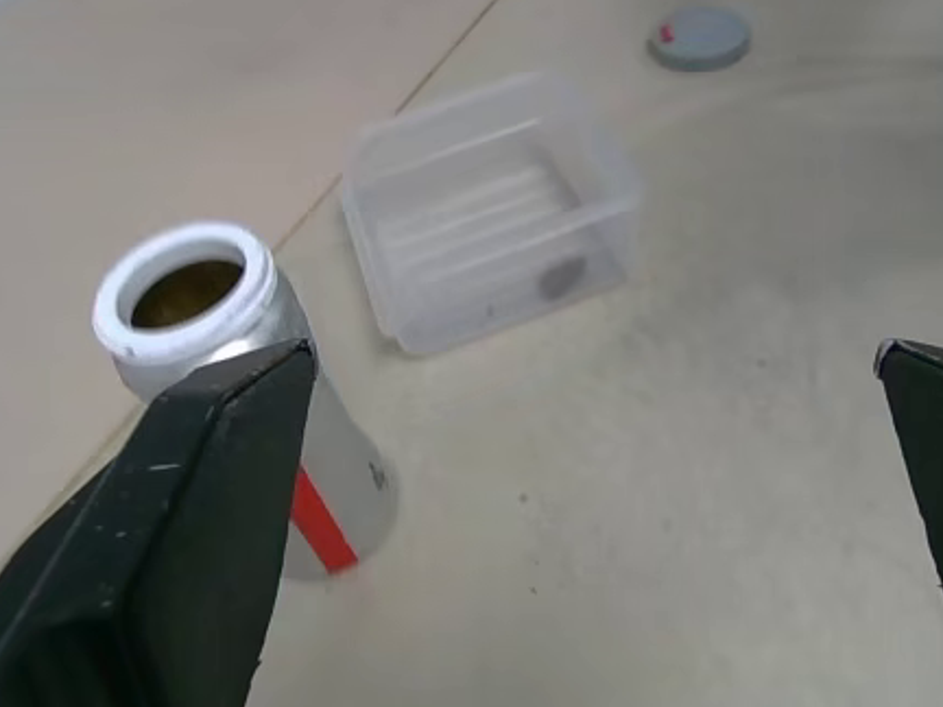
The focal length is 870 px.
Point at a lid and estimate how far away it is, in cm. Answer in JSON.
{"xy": [697, 38], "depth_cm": 40.8}
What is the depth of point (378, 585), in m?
0.258
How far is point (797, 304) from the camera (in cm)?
29.9
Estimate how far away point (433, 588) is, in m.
0.254
